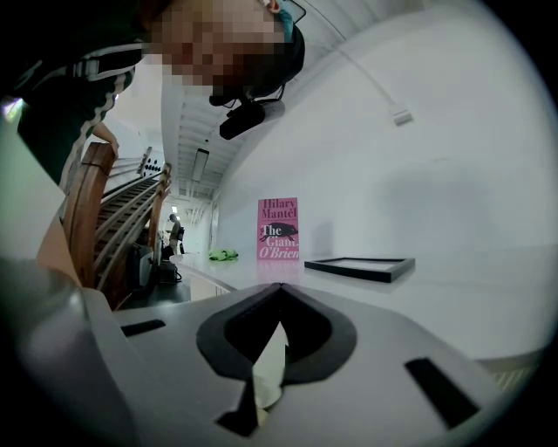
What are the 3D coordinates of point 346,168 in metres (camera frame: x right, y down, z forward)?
(0.326, -0.263, 0.590)

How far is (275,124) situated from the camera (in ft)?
4.10

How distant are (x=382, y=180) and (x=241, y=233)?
142.4 cm

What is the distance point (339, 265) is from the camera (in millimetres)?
229

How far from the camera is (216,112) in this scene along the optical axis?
4.585ft

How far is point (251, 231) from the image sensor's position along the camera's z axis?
4.265 feet

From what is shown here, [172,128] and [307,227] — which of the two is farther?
[172,128]

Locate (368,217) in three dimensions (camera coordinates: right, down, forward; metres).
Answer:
(0.363, -0.013, 0.489)

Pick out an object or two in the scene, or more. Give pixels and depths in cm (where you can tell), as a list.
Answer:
- white counter (471,300)
- pink book (277,230): 47.8 cm

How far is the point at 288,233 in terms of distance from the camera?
1.545 feet

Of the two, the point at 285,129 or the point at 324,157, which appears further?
the point at 285,129

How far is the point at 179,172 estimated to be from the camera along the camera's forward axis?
2.64 meters

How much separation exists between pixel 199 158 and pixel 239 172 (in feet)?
2.58

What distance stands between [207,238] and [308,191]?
10.945 feet

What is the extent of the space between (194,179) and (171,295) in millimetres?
2291

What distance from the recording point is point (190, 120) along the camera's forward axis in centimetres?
142.4

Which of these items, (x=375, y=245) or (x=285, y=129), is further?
(x=285, y=129)

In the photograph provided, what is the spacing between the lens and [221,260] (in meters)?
0.39
